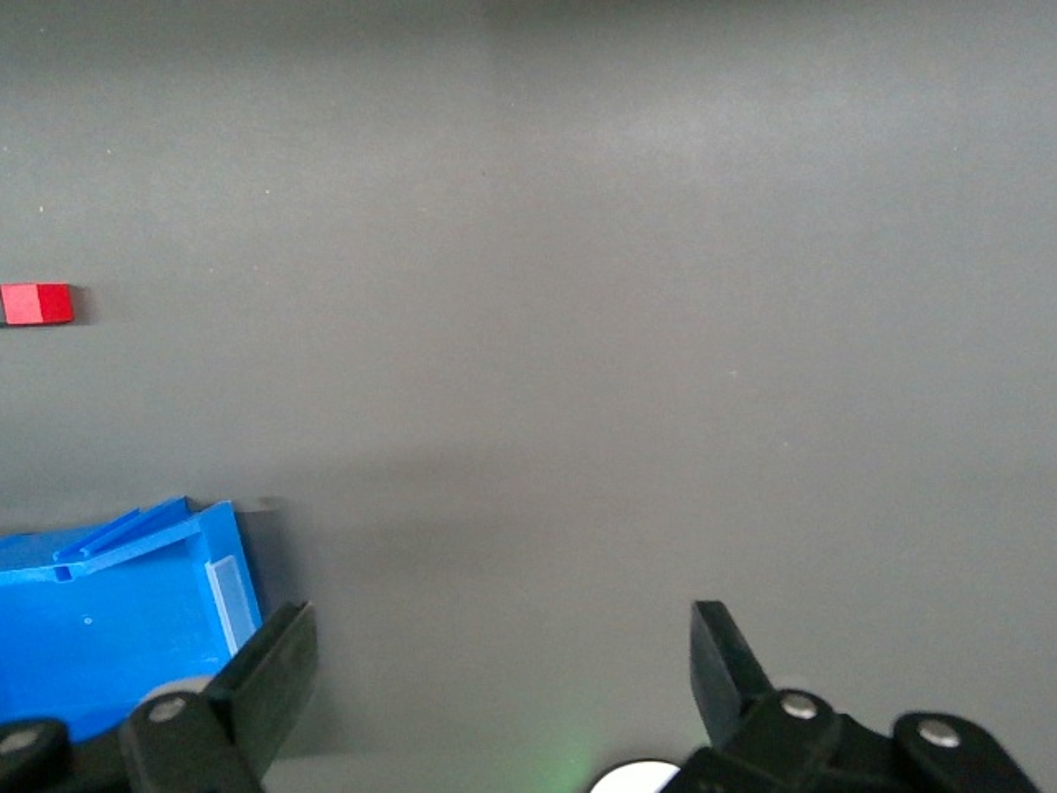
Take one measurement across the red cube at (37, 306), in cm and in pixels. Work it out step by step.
Real size ≈ 3.8 cm
Edges: (37, 283), (37, 324)
Apparent size = 324 − 283 = 41 px
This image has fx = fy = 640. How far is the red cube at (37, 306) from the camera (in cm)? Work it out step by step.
Depth = focal length × real size ÷ apparent size = 640 × 3.8 ÷ 41 = 59.3 cm
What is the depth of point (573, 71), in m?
0.54
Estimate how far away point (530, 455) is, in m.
0.62
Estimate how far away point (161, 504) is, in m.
0.62
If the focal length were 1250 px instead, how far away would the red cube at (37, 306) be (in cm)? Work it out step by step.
Depth = focal length × real size ÷ apparent size = 1250 × 3.8 ÷ 41 = 115.9 cm
